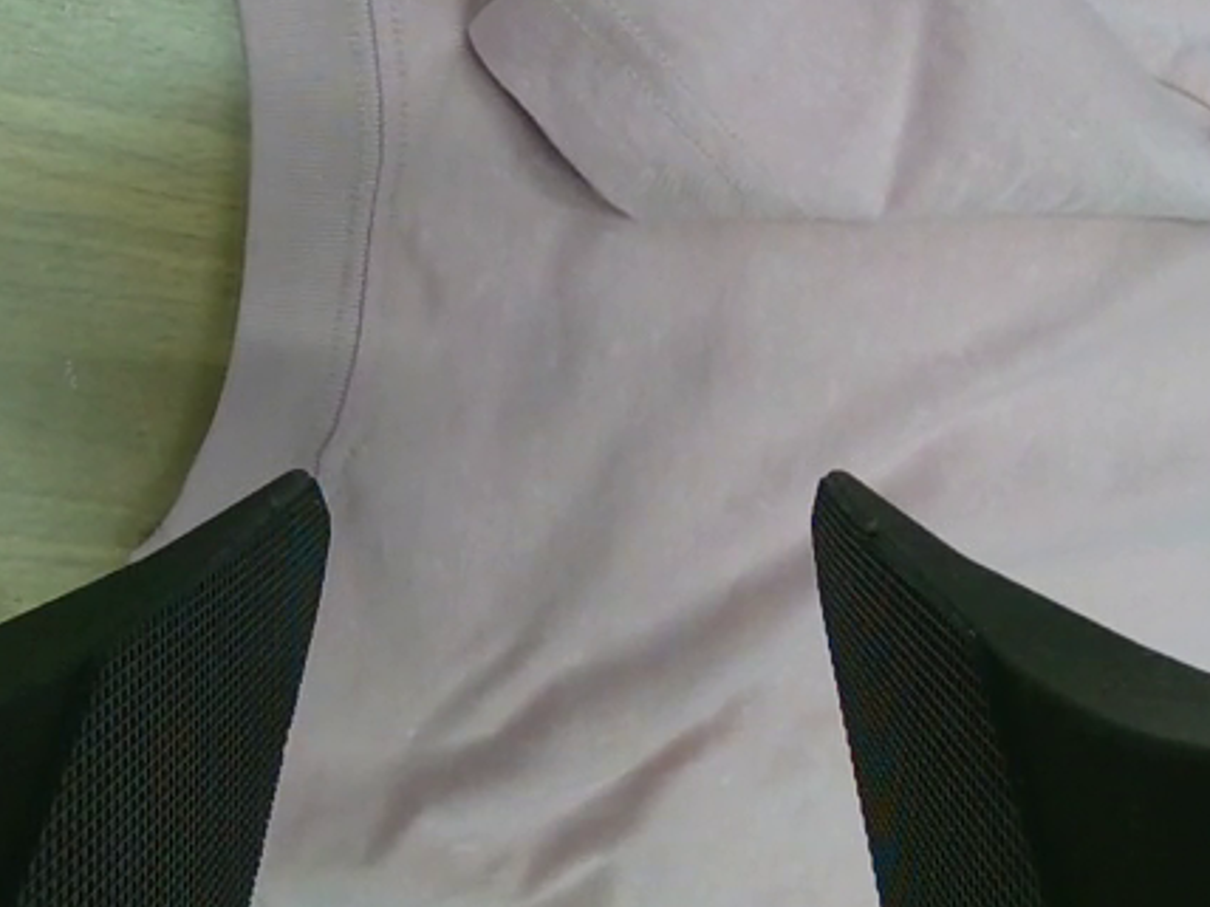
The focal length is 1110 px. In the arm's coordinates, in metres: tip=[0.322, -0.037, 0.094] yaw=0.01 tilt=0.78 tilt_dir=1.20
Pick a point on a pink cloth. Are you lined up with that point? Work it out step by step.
Pink cloth: at (863, 69)
Where the gripper would land, going straight down: (444, 391)
Offset right in the picture ~ 0.087 m
Offset up in the picture ~ 0.064 m
Picture right, in the arm's axes = (cos(yaw), sin(yaw)) = (cos(0.01), sin(0.01)) = (1.000, 0.010)
Picture up, in the arm's axes = (-sin(yaw), cos(yaw)) = (-0.010, 1.000)
Move = offset right * picture right + offset up * picture up = 0.087 * (1.000, 0.010) + 0.064 * (-0.010, 1.000) = (0.086, 0.065) m
Target = tip + move = (0.322, -0.037) + (0.086, 0.065) = (0.408, 0.028) m
Distance to move = sqrt(0.086**2 + 0.065**2) = 0.108 m
Lined up (within 0.02 m)? 0.108 >= 0.02, so no
